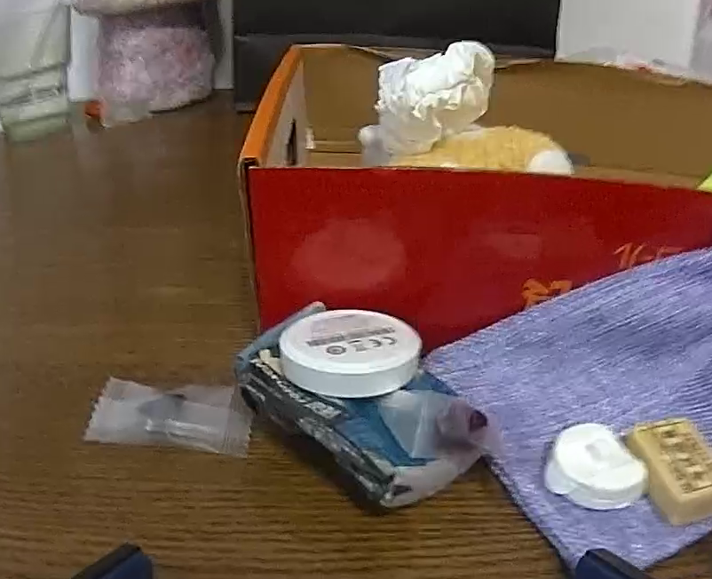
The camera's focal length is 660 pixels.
Question: Is the red box @ <459, 242> in excess of 300 mm from the lens? Return a boolean.
Answer: false

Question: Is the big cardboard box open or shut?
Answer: open

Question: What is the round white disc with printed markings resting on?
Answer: It is resting on the blue and black packet.

Question: What's the distance to the round white tin @ <350, 352> from the camera position, in millimeters? Number only.
Answer: 184

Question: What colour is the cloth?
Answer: purple

Question: 400 mm: is point <297, 431> farther than that from the camera? Return a boolean.
Answer: false

